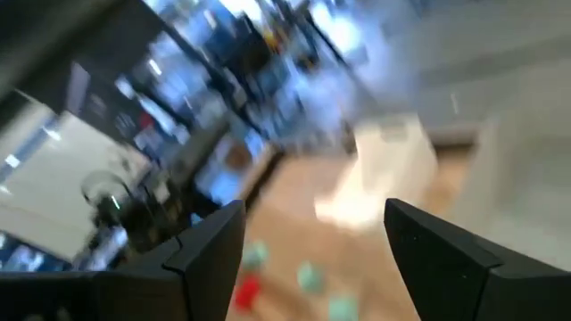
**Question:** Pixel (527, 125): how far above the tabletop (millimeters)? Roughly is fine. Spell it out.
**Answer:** Fifty-two millimetres.

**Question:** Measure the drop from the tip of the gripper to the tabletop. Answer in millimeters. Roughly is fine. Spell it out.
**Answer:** Three hundred eleven millimetres.

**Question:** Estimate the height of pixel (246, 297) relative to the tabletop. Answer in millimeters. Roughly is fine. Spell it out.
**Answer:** Nineteen millimetres.

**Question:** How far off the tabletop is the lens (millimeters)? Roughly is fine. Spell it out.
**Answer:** Three hundred seventy-eight millimetres.

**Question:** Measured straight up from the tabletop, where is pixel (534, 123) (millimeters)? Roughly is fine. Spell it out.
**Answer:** Fifty-five millimetres.

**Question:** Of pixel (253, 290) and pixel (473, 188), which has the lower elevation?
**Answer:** Pixel (253, 290).

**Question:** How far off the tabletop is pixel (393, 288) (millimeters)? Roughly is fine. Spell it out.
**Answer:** Zero millimetres.

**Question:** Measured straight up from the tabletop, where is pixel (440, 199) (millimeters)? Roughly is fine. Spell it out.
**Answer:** Zero millimetres.

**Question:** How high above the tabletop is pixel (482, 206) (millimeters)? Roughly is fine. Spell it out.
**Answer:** Twenty-four millimetres.

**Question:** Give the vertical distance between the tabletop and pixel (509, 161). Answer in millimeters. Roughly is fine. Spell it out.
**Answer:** Twenty-five millimetres.

